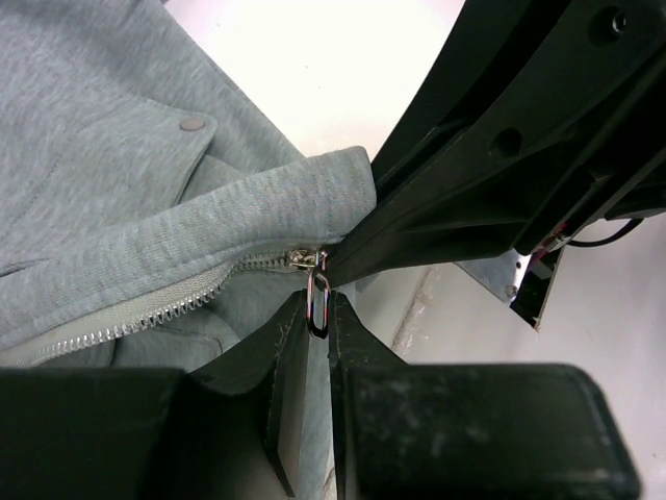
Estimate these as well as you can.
Question: gripper to the open zipper teeth near (146, 318): go left or go right?
Answer: Left

